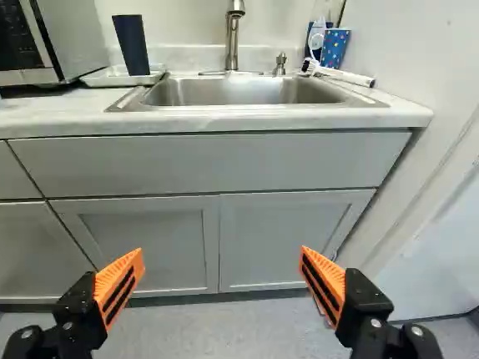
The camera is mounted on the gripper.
[request] Which one is farther, camera-wise: the blue patterned cup located at (337, 37) or the dark cup located at (129, 25)?
[reply] the blue patterned cup
[request] I'm wondering whether the blue patterned cup located at (337, 37) is less wide than 20 centimeters.
[reply] yes
[request] Measure the straight-line distance from the blue patterned cup located at (337, 37) to the dark cup located at (129, 25).
[reply] 67.7 centimeters
[request] So how far away from us is the white tray located at (110, 77) in this picture?
[reply] 58.5 centimeters
